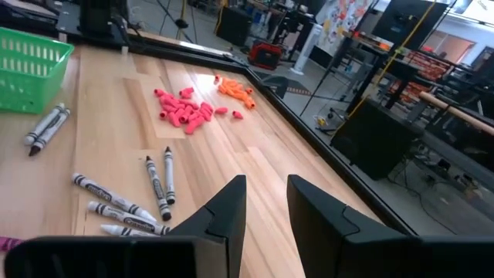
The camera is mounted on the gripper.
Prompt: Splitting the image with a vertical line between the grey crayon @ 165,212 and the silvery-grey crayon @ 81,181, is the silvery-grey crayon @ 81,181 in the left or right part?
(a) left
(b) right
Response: (a)

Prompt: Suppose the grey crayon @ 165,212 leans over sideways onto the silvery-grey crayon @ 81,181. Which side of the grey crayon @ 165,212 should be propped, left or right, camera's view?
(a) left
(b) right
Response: (a)

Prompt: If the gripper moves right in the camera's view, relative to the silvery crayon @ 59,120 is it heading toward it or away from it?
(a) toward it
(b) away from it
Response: (b)

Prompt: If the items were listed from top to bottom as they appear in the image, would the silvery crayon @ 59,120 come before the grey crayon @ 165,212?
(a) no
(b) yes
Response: (b)

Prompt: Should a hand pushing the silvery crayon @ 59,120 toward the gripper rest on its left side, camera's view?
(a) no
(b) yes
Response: (b)

